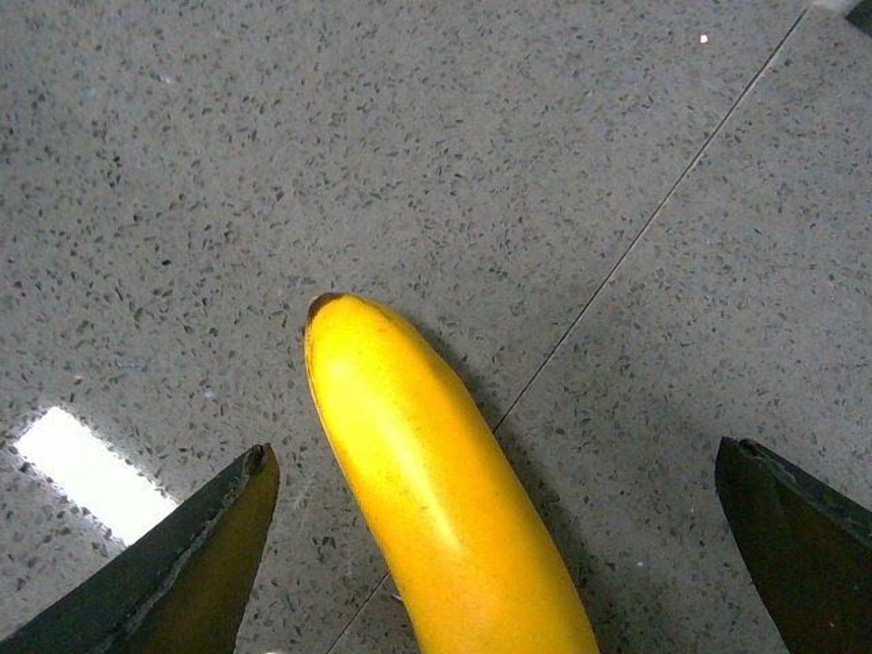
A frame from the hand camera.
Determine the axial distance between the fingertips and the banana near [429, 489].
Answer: about 1.0 centimetres
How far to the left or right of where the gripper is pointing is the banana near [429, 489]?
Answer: 0.9 centimetres to the left
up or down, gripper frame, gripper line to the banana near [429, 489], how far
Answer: 1.9 centimetres down
